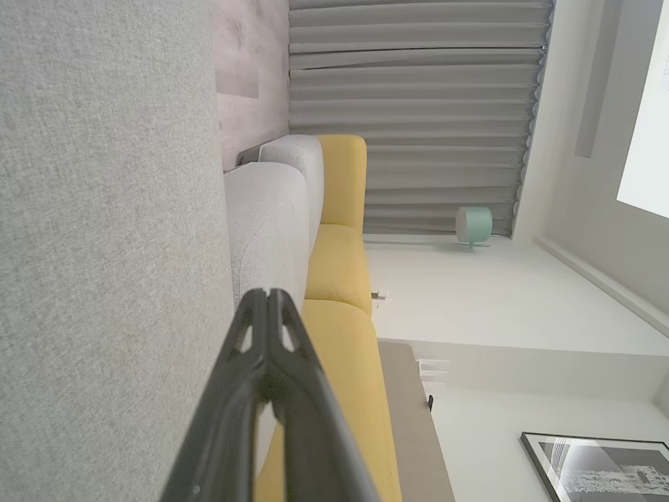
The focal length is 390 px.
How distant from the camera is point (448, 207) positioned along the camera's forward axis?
380.4 centimetres

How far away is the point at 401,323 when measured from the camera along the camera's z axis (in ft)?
7.367

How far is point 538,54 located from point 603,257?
1.647 m

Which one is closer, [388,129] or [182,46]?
[182,46]

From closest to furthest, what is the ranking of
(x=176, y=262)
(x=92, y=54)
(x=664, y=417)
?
1. (x=92, y=54)
2. (x=176, y=262)
3. (x=664, y=417)

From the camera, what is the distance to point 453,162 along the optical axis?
12.040 feet

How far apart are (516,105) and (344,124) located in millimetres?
1389

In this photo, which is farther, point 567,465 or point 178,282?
point 567,465

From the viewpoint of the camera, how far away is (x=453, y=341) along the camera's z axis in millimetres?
2097

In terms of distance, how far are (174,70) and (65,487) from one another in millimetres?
235

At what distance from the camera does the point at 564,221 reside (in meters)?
3.517

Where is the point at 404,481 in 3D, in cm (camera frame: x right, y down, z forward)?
(22.4, 73.8, 127.0)

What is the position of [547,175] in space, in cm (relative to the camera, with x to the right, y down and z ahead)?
(174.2, -61.9, 360.4)

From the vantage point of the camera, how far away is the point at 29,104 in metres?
0.119

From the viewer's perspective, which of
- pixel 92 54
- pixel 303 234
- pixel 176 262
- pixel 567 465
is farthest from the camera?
pixel 567 465

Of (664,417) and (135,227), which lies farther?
(664,417)

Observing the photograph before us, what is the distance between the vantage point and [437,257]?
3.335 m

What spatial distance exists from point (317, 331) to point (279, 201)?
26.22 inches

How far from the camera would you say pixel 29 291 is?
118 millimetres

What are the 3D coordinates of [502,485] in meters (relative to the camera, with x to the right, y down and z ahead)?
(0.631, 0.889, 1.551)

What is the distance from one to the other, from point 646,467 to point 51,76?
223.0 centimetres

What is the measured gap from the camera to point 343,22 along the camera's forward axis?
10.767ft

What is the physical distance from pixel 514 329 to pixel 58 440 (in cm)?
240.0
